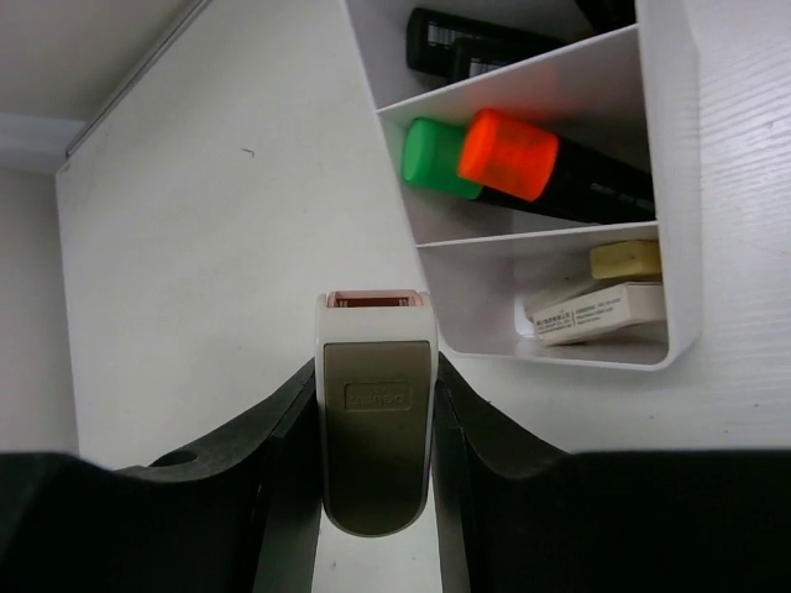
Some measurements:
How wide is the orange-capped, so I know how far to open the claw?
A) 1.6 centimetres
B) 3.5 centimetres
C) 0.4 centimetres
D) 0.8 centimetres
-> B)
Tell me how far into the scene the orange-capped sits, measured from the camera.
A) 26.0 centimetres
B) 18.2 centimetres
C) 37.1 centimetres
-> B)
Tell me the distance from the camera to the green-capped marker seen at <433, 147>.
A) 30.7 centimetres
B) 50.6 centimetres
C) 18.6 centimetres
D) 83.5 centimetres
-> C)
